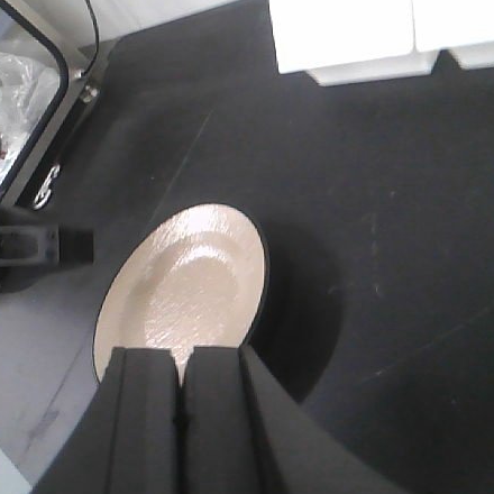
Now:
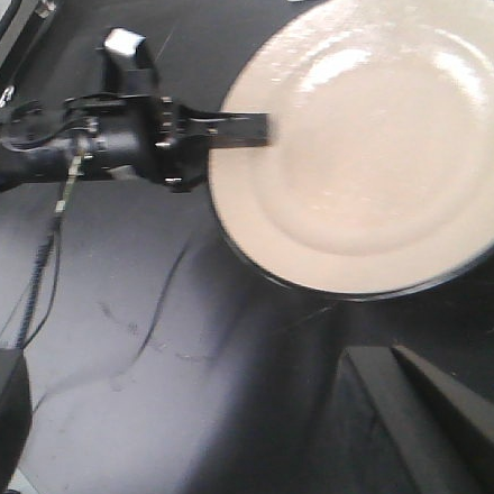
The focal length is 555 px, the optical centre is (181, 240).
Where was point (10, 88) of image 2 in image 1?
[56, 166]
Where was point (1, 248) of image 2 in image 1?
[50, 318]
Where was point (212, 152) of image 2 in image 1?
moved
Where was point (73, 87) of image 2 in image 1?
[116, 164]
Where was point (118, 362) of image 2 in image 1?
hidden
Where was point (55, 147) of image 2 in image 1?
moved
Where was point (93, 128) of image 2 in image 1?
moved
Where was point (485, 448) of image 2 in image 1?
on the gripper
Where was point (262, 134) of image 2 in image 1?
moved
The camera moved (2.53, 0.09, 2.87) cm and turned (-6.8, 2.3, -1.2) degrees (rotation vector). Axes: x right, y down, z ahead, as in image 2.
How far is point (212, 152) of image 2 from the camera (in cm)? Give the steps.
Same point in image 1: it moved, so can't triangulate
Depth by eye ≈ 41.0 cm
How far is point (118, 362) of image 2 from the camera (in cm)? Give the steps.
Same point in image 1: hidden, so can't triangulate
Depth by eye ≈ 50.4 cm
